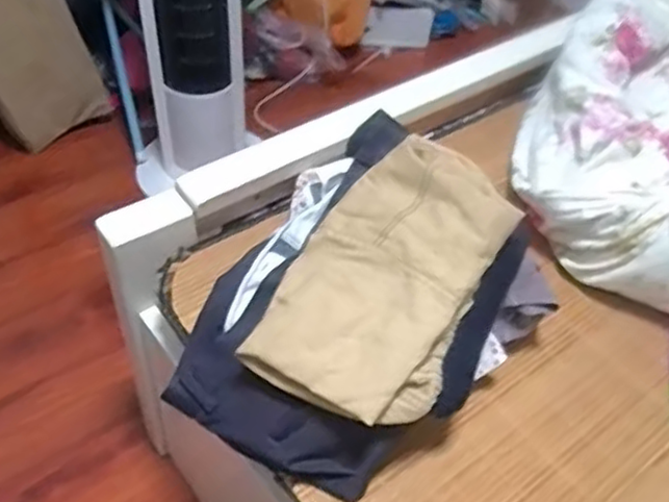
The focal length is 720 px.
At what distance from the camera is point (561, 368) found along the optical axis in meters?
0.757

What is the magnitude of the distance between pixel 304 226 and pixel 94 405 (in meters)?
0.622

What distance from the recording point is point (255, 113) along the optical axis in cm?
173.2

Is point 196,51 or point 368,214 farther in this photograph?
point 196,51

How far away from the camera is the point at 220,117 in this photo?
54.23 inches

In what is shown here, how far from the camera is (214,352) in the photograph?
685mm

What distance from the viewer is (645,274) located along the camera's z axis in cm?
76.0

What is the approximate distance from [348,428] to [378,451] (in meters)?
0.034

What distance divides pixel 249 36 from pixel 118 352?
847 millimetres

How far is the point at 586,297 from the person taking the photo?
82.7 cm

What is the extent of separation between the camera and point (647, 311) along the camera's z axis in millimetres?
818

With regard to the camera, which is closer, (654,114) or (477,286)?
(477,286)

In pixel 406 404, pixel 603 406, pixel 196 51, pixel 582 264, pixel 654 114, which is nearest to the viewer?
pixel 406 404

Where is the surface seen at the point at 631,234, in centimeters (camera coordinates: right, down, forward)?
(32.0, -1.7, 76.6)

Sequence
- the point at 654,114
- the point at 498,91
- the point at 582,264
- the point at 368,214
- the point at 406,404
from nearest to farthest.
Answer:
1. the point at 406,404
2. the point at 368,214
3. the point at 582,264
4. the point at 654,114
5. the point at 498,91

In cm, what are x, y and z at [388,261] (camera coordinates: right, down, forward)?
(4.9, 1.0, 64.3)

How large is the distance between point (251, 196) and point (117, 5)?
2.787 feet

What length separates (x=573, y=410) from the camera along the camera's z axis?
0.724 meters

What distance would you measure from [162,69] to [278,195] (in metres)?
0.571

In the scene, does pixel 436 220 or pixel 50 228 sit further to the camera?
pixel 50 228

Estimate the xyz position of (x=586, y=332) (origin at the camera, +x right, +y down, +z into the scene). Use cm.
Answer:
(28.1, 9.1, 79.3)

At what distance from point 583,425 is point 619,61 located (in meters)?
0.495

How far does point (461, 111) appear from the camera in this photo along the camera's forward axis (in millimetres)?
1007
